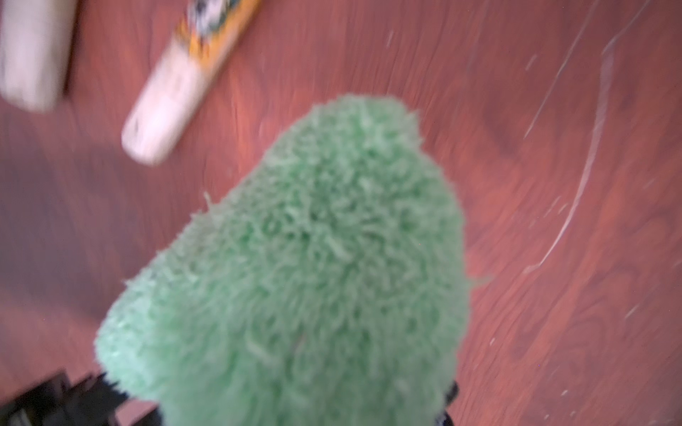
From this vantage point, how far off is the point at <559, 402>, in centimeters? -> Approx. 19.1 cm.
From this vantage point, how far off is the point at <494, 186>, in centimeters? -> Approx. 14.0 cm.
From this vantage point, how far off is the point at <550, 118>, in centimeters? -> Approx. 12.5 cm.
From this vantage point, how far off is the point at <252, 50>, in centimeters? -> Approx. 13.0 cm.
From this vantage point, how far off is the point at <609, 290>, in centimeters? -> Approx. 15.4 cm.
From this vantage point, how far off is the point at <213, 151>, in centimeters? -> Approx. 15.3 cm.
